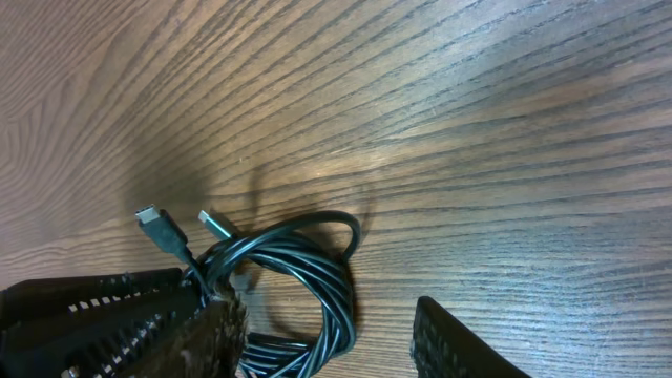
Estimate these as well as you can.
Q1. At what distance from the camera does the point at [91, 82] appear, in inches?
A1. It's 10 inches away.

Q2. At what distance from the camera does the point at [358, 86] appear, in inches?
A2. It's 6 inches away.

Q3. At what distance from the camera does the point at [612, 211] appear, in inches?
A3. It's 5 inches away.

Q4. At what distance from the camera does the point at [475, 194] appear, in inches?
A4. It's 6 inches away.

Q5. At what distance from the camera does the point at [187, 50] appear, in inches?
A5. It's 8 inches away.

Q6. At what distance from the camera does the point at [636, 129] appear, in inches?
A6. It's 5 inches away.

